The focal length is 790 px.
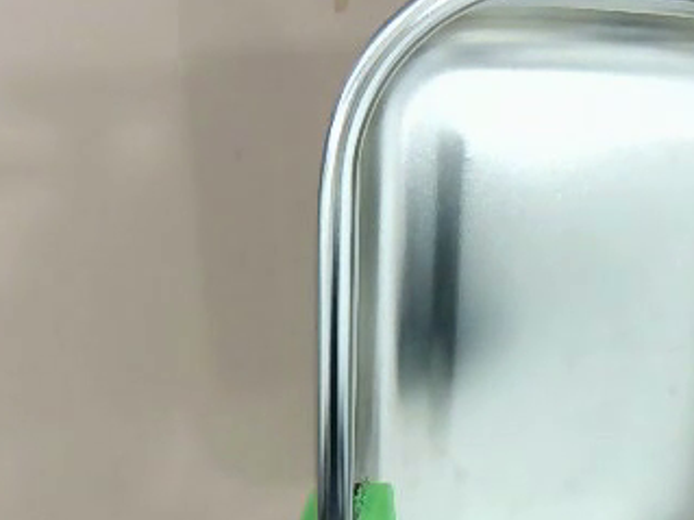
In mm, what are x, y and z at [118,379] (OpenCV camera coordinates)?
(-107, 55, 355)

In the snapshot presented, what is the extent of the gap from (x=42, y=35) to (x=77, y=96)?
3.4cm

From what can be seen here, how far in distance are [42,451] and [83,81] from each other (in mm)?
177

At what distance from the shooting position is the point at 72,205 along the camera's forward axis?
342mm

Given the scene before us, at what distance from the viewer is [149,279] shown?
0.35 meters

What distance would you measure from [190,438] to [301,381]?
0.196 feet

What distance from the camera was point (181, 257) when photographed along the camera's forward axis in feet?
1.15

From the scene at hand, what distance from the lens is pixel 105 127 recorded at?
1.112ft

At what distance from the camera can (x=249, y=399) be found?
1.190ft

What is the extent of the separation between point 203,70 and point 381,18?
0.08 metres

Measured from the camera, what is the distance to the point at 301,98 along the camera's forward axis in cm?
34.7

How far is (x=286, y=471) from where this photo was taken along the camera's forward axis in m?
0.37

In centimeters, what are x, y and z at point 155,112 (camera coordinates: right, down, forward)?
(-8.5, -6.7, 34.1)

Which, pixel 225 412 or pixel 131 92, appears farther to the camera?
pixel 225 412

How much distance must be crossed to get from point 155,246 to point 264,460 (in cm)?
11.4

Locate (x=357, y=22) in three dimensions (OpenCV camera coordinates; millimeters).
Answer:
(5, -107, 345)

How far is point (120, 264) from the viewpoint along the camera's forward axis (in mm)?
348

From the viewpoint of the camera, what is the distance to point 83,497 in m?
0.36

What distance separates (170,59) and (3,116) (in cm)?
8.1
